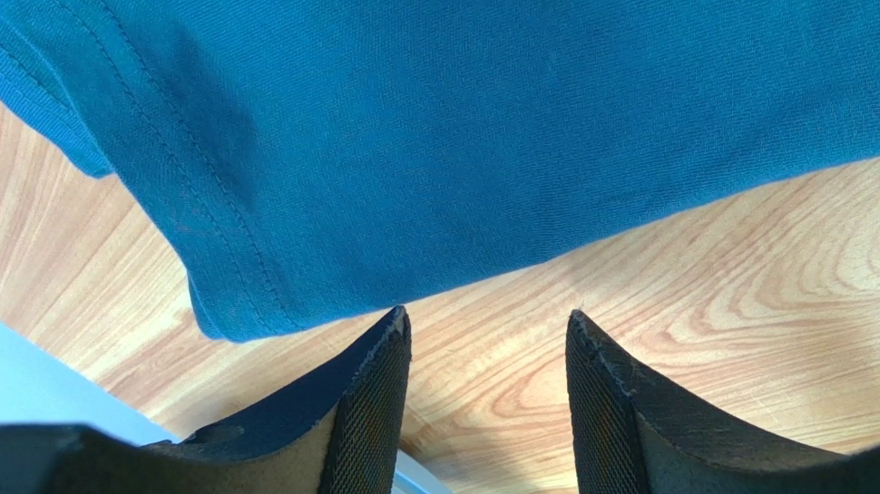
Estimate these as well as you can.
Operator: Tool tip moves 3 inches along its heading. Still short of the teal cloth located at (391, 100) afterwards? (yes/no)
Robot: no
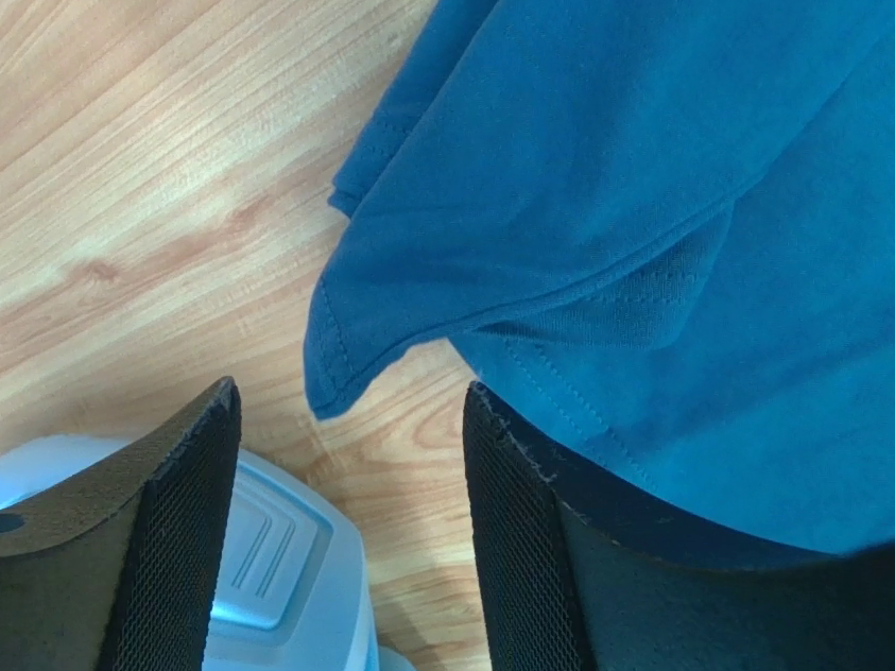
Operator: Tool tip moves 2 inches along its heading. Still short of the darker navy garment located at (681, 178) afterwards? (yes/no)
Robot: no
